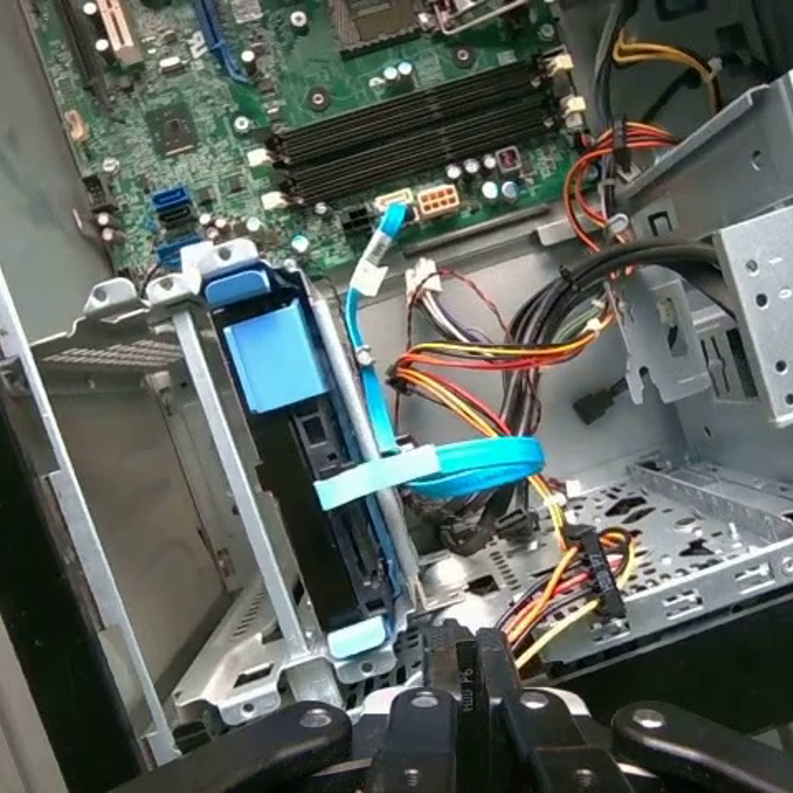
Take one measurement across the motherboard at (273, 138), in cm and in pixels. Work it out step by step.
Real size: about 24.9 cm
Edge pixels: (68, 138), (582, 138)
Size in pixels = 582 - 68 = 514 px
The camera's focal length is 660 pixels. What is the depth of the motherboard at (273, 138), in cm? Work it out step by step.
Distance from the camera = focal length * real size / size in pixels = 660 * 24.9 / 514 = 32.0 cm
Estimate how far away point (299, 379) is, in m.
0.185
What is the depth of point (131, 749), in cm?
17.1
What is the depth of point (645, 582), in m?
0.209
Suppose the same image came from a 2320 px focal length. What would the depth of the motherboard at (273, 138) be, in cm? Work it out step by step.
Distance from the camera = focal length * real size / size in pixels = 2320 * 24.9 / 514 = 112.4 cm
